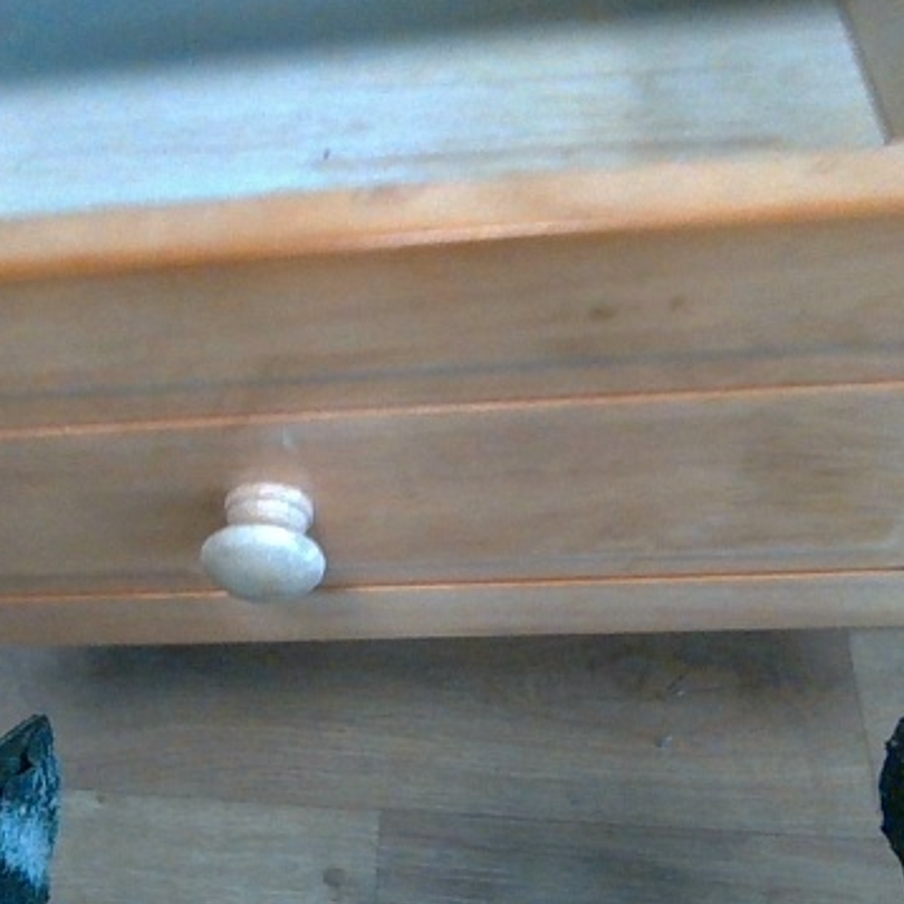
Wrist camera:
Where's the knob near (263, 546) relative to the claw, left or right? The knob near (263, 546)? left.
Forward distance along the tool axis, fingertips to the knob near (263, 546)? 9 centimetres forward.
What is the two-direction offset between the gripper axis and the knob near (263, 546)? Go 3 centimetres left and 3 centimetres down.
